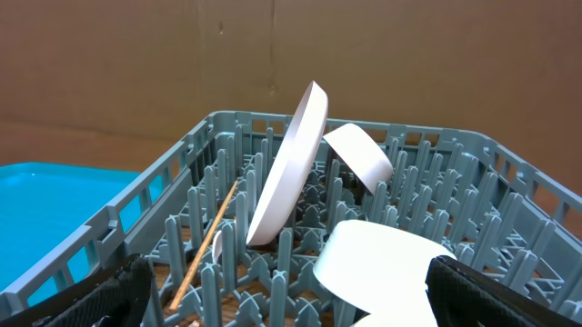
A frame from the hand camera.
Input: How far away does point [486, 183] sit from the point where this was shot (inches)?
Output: It's 17.7 in away.
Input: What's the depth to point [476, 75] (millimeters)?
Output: I'd estimate 526 mm.
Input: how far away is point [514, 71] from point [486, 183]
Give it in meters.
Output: Close to 0.225 m.
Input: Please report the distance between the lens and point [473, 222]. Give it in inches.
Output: Approximately 15.7 in.
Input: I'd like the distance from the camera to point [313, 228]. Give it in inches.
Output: That's 15.2 in.
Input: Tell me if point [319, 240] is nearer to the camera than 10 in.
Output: No.
